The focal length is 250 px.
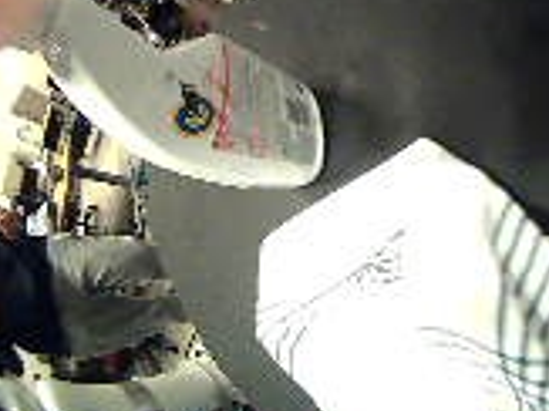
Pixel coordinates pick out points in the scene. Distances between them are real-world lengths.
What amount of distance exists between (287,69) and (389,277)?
0.24 metres

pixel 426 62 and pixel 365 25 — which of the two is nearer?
pixel 426 62

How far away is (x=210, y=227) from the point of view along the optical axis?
0.34 meters

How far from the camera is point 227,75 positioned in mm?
156

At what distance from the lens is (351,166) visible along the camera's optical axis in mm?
214

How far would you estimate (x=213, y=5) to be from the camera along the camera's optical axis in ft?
3.08

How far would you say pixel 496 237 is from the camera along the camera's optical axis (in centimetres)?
10.8

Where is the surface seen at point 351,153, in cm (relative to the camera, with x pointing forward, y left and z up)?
(21.5, -6.8, 4.4)

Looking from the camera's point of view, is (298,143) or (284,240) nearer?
(298,143)

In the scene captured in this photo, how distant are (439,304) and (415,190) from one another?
7.6 centimetres

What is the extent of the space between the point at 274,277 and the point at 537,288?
206 mm

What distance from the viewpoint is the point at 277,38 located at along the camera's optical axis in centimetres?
28.4

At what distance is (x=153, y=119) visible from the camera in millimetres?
120

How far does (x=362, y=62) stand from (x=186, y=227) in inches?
12.58

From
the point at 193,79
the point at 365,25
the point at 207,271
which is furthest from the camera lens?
the point at 207,271

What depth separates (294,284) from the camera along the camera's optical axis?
0.23 meters

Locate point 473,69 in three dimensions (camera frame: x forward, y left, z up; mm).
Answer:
(139, -158, 99)

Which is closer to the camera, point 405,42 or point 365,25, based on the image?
point 405,42

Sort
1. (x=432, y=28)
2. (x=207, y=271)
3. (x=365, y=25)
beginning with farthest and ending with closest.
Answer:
(x=207, y=271)
(x=365, y=25)
(x=432, y=28)

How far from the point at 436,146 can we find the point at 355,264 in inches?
4.14

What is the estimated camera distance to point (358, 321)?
0.588 feet

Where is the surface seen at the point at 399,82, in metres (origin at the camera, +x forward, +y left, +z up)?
(0.183, -0.108, 0.103)

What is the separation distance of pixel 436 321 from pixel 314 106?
0.651ft
